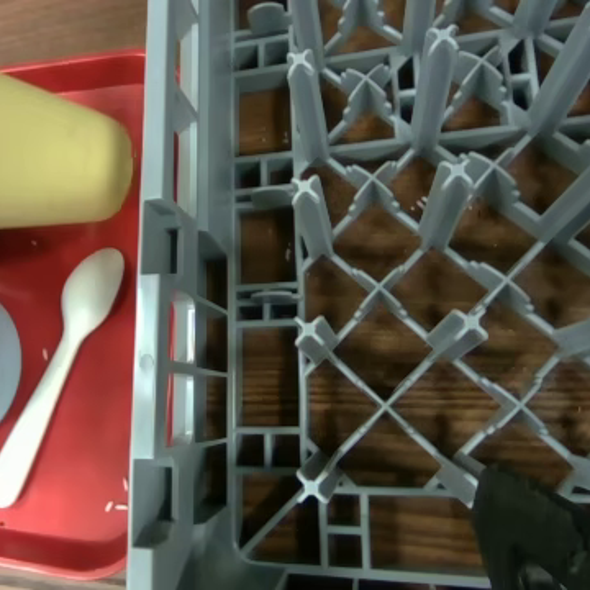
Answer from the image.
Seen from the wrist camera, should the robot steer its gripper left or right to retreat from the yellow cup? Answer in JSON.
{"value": "right"}
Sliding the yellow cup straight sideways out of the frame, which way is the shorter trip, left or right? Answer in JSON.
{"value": "left"}
